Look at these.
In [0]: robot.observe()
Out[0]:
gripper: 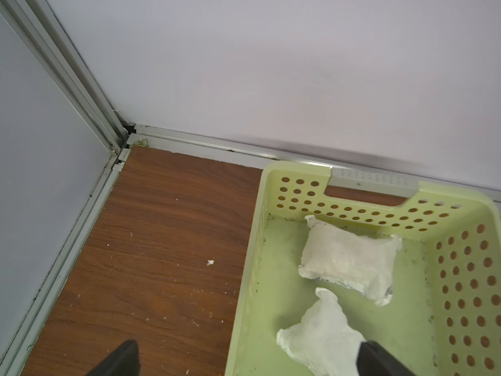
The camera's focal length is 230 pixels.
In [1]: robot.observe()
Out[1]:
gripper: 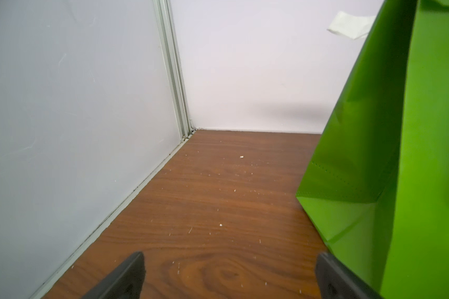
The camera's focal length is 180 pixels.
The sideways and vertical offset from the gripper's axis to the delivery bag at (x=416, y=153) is 11.3 cm to the right and 4.1 cm up.
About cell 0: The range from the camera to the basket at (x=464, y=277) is 21.7 cm.
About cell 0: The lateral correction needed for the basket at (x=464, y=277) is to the right.
